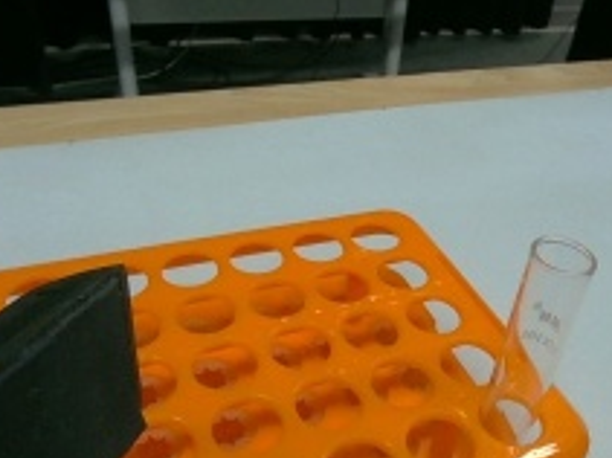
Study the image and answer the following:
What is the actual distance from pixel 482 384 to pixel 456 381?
2.3cm

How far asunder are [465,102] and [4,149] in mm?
299

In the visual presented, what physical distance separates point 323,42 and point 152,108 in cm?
196.5

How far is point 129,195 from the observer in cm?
33.7

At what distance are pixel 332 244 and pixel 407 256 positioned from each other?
0.121 feet

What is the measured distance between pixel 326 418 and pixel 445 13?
2.447 m

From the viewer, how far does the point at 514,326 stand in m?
0.153

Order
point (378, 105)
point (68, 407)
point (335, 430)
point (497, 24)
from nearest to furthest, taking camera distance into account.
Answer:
point (68, 407) < point (335, 430) < point (378, 105) < point (497, 24)

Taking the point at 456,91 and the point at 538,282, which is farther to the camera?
the point at 456,91

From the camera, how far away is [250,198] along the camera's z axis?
0.341 m

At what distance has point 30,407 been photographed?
0.068 meters

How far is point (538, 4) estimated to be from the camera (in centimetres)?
251.0

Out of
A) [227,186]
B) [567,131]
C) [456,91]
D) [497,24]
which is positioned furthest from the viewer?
[497,24]

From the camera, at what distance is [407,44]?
2387 mm

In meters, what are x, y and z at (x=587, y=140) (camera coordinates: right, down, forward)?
(0.196, -0.062, 0.422)

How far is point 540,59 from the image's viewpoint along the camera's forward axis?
234.7 centimetres

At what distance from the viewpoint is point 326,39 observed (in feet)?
7.643

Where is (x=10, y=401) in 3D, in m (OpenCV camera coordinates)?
(-0.029, 0.017, 0.066)

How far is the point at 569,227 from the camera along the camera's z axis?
13.12 inches

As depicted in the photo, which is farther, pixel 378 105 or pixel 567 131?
pixel 378 105

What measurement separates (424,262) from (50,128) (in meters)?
0.299

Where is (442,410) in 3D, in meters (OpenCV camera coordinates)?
(0.038, 0.050, 0.169)

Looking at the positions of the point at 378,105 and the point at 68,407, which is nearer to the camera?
the point at 68,407
